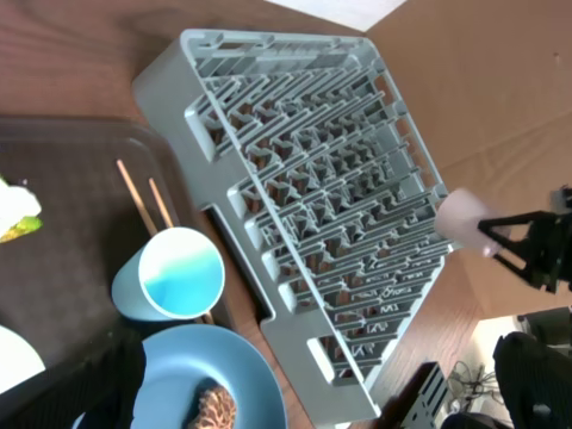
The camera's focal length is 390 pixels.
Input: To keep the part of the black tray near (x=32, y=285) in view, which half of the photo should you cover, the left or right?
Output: right
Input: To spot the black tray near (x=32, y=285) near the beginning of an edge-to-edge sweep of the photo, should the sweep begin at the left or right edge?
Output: left
